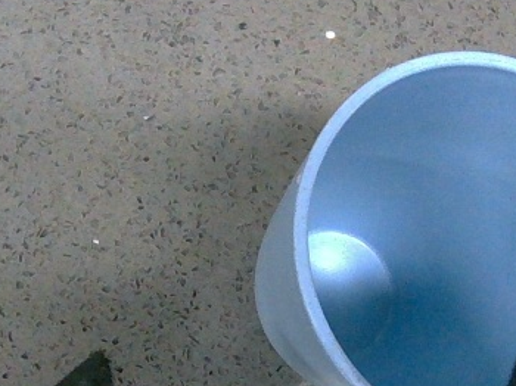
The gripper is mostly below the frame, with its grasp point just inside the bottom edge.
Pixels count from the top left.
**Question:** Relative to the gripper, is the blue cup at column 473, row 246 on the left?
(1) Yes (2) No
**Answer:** (2) No

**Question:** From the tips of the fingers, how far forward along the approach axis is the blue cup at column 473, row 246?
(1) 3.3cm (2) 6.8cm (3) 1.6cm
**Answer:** (2) 6.8cm

